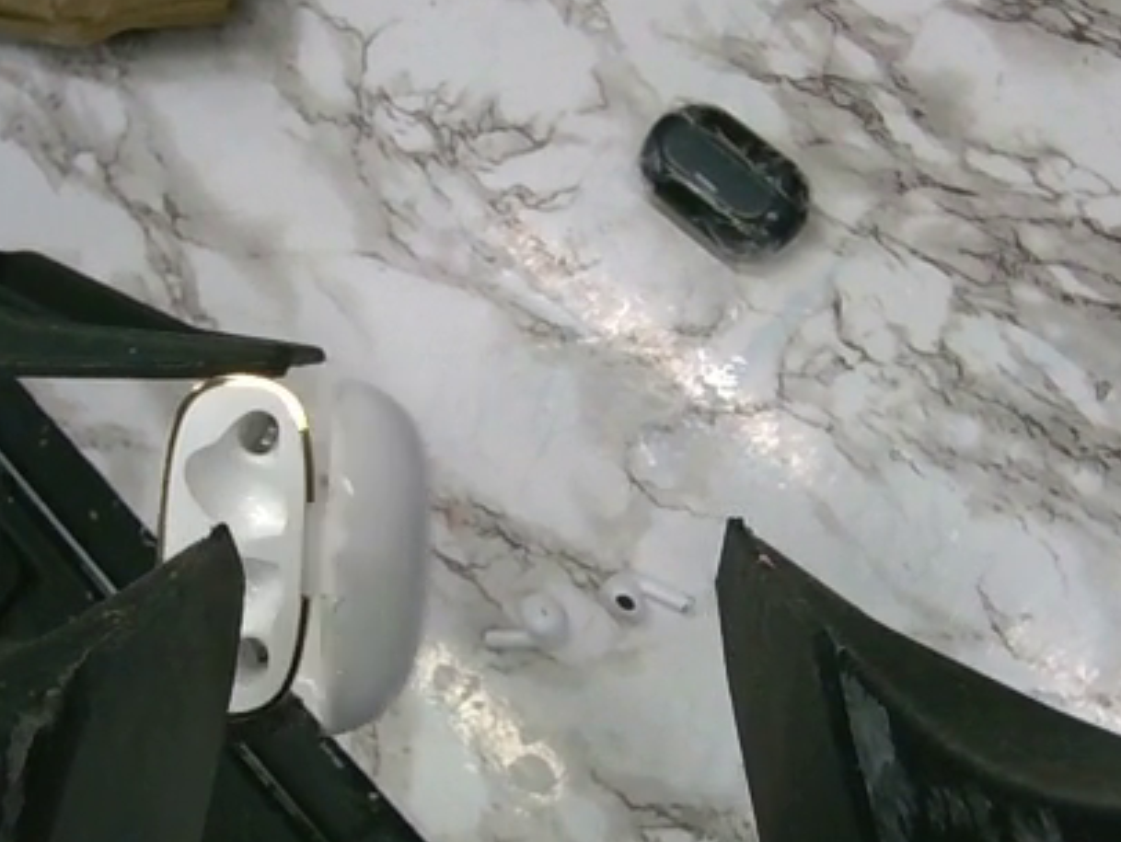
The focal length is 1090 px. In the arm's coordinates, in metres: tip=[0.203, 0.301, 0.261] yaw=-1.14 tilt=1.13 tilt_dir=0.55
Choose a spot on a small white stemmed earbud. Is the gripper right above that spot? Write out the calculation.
Small white stemmed earbud: at (628, 594)
Spot straight below the gripper: (678, 638)
Error right in the image ≈ -0.016 m
Error up in the image ≈ 0.015 m
Image right, in the arm's axes = (cos(yaw), sin(yaw)) = (cos(-1.14), sin(-1.14)) = (0.418, -0.909)
Image up, in the arm's axes = (-sin(yaw), cos(yaw)) = (0.909, 0.418)
Move = error right × image right + error up × image up = -0.016 × (0.418, -0.909) + 0.015 × (0.909, 0.418) = (0.007, 0.021) m
New position = tip + move = (0.203, 0.301) + (0.007, 0.021) = (0.210, 0.322) m
Distance to move = √(0.007² + 0.021²) = 0.022 m
Lined up (within 0.02 m)? 0.022 ≥ 0.02, so no
